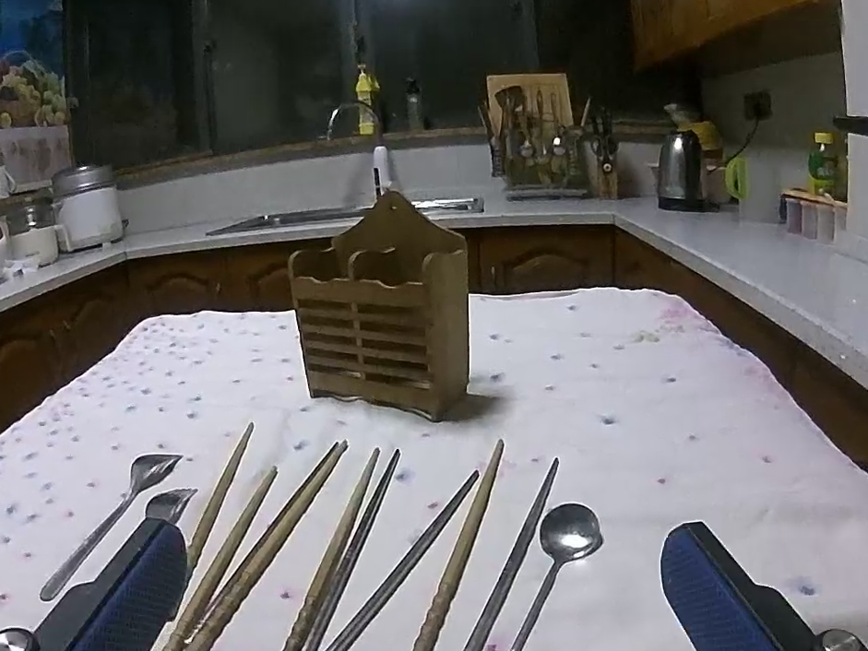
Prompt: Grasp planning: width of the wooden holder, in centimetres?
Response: 16.0

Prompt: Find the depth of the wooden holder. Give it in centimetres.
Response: 47.7

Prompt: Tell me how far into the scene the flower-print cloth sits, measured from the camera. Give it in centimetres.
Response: 50.3

